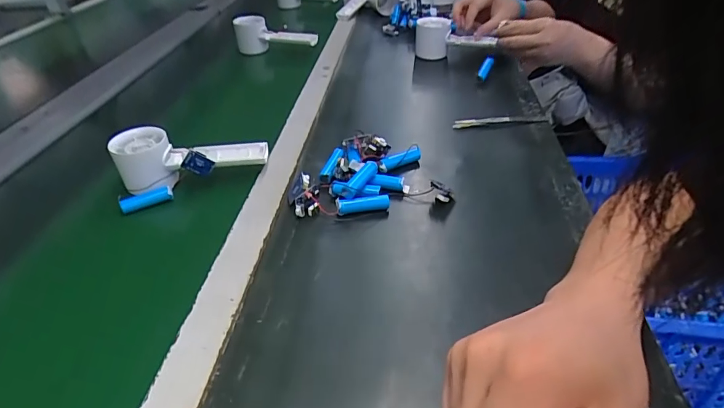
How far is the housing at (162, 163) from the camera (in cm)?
47.4
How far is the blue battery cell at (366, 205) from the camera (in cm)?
43.1
